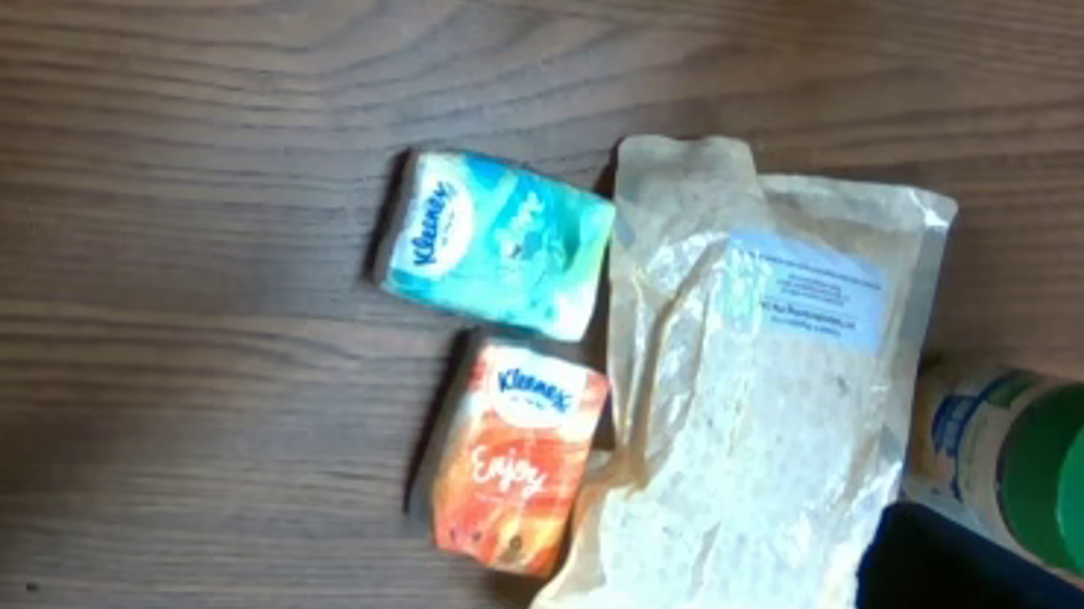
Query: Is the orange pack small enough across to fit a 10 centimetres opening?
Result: yep
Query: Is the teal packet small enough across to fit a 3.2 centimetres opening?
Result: nope
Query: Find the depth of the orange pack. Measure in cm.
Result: Approximately 33.2 centimetres.
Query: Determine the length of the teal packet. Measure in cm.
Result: It's about 7.6 centimetres long.
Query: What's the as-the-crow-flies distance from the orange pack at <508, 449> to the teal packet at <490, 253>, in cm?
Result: The distance is about 6.9 centimetres.
